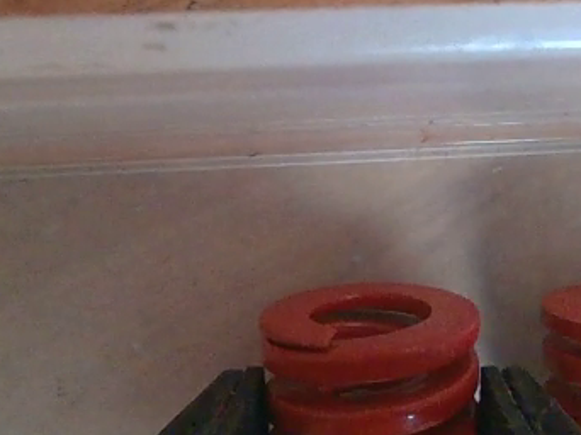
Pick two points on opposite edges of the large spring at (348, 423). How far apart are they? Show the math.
Physical span ≈ 2.5 cm
Opposite edges: (274, 423), (473, 423)
Apparent span = 473 − 274 = 199 px
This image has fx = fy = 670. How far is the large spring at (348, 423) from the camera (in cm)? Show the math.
Depth = focal length × physical span ÷ apparent span = 670 × 2.5 ÷ 199 = 8.4 cm
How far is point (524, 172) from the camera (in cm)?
11.1
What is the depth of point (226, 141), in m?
0.106
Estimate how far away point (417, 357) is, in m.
0.079
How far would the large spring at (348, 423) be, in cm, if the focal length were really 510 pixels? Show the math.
Depth = focal length × physical span ÷ apparent span = 510 × 2.5 ÷ 199 = 6.4 cm
